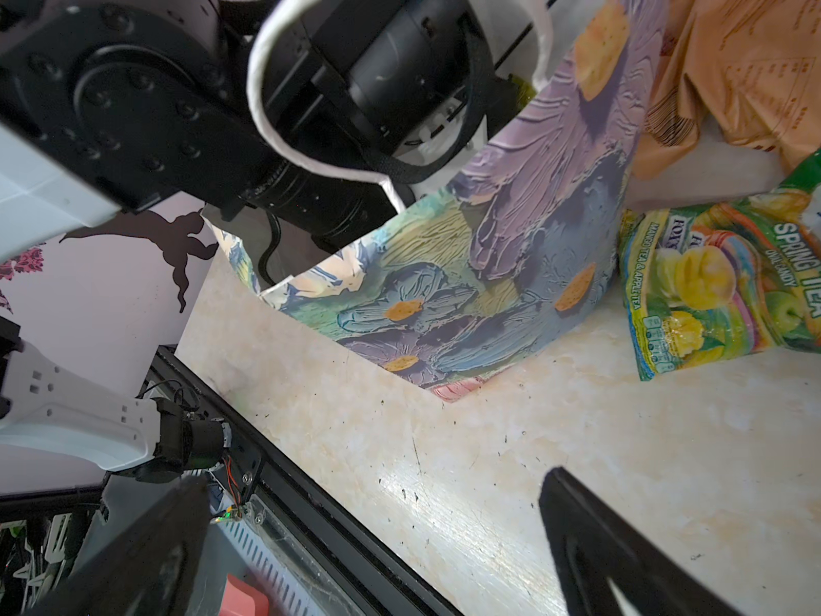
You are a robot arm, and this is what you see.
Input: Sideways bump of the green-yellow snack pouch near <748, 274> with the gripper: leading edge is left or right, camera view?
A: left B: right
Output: B
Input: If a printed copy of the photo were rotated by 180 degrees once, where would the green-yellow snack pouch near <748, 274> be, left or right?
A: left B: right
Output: A
